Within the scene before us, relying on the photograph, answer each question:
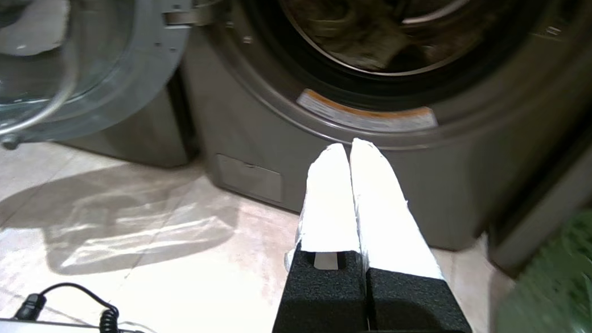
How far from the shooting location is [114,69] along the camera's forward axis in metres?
0.573

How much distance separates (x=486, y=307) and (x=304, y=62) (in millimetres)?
650

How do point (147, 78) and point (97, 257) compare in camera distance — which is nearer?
point (147, 78)

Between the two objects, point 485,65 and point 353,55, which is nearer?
point 485,65

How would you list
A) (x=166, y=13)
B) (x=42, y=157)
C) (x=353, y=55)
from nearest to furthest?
1. (x=166, y=13)
2. (x=353, y=55)
3. (x=42, y=157)

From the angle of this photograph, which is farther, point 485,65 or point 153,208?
point 153,208

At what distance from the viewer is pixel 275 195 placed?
2.918ft

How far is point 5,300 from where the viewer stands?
78.4cm

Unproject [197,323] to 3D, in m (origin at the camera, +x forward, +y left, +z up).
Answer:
(0.761, 0.200, -0.317)

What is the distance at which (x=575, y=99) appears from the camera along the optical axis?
50.8 cm

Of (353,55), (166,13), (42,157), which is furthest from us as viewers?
(42,157)

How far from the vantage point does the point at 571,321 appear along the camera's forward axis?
475mm

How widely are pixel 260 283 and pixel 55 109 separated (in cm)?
52.4

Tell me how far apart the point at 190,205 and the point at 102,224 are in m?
0.204

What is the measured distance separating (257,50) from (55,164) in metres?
0.710

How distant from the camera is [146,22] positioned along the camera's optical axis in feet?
1.749

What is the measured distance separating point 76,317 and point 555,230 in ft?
3.152

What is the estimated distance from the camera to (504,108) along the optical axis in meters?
0.564

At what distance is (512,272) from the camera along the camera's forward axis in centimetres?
81.7

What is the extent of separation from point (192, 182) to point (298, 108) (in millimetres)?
431

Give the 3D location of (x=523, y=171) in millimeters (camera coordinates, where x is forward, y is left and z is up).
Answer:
(632, -404, -8)

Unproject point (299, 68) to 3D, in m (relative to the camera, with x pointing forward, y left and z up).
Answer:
(0.663, -0.007, 0.175)

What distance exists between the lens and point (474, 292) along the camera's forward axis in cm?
80.5
